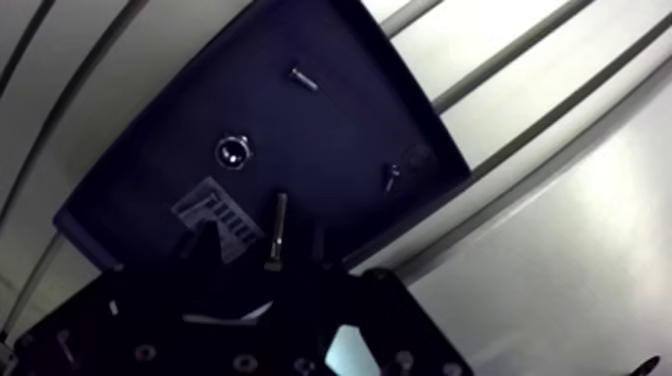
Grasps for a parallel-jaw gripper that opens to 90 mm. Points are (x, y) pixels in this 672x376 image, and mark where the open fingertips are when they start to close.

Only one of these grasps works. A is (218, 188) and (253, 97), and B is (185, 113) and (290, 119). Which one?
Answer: A

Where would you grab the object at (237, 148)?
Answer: [[204, 126], [268, 166]]

